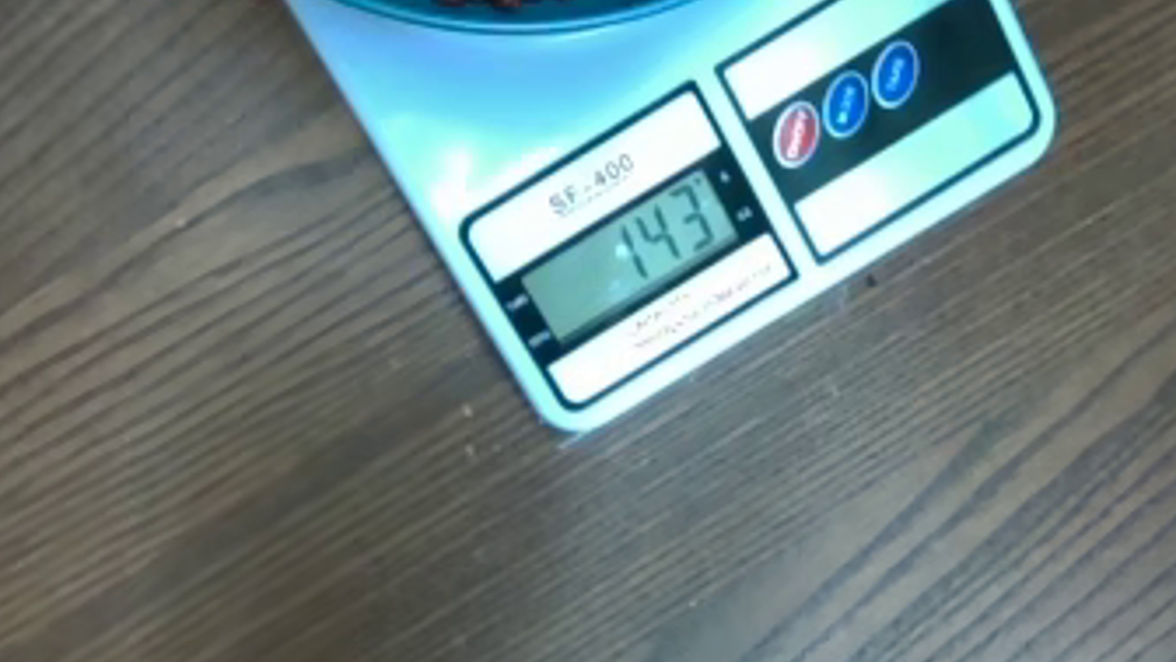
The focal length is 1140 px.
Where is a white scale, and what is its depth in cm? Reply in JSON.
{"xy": [666, 166], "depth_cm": 27.9}
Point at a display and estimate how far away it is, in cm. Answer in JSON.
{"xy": [659, 239], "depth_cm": 28.5}
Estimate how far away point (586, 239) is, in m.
0.283
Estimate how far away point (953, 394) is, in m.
0.311
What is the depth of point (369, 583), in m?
0.306
